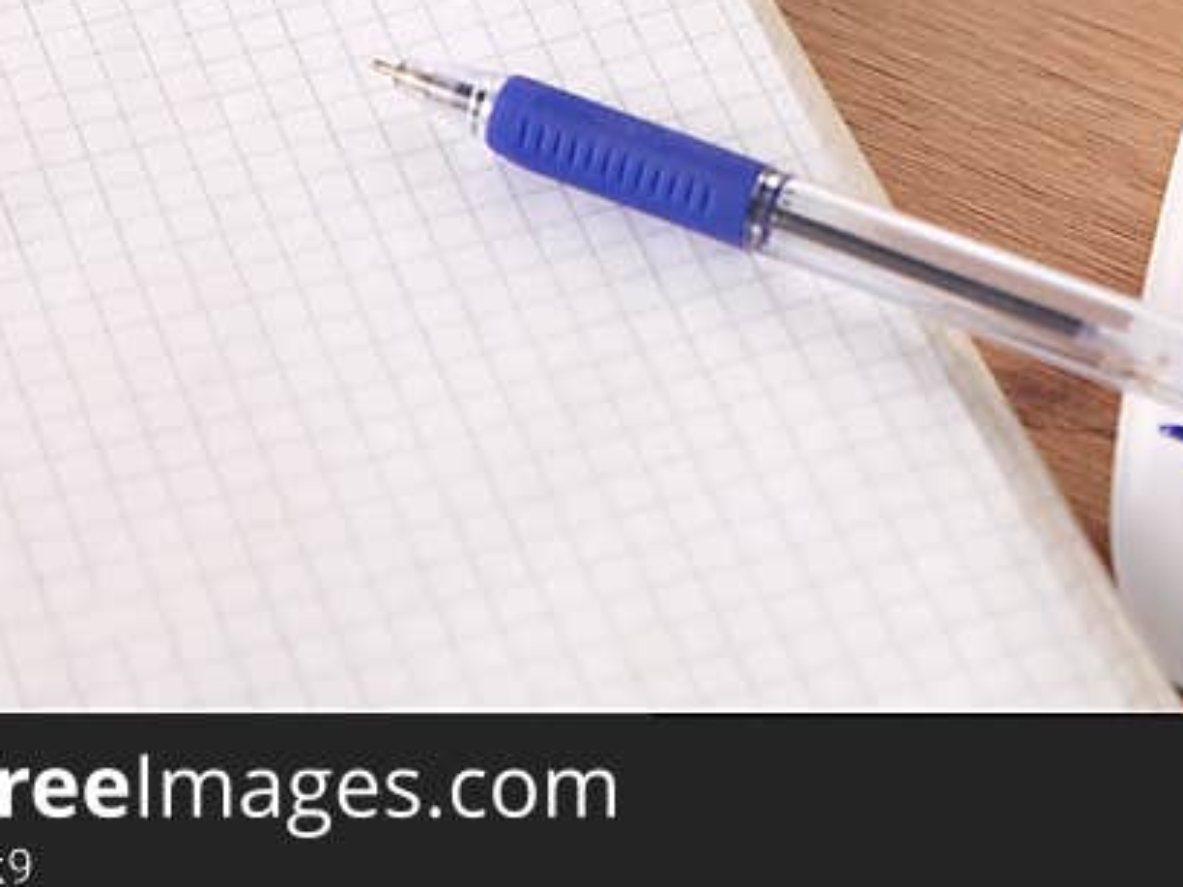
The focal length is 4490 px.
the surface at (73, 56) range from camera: 494 mm
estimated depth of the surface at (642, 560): 456 mm
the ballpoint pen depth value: 478 mm
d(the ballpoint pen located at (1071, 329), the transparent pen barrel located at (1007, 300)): 8 mm
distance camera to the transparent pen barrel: 476 mm
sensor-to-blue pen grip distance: 479 mm
